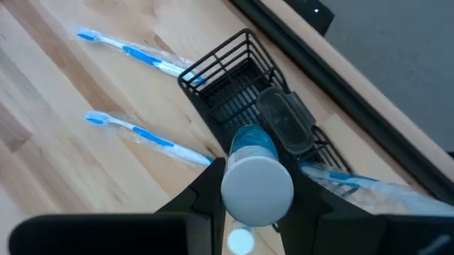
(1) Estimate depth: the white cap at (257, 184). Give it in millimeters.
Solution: approx. 71 millimeters
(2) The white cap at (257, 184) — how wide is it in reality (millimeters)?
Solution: approx. 23 millimeters
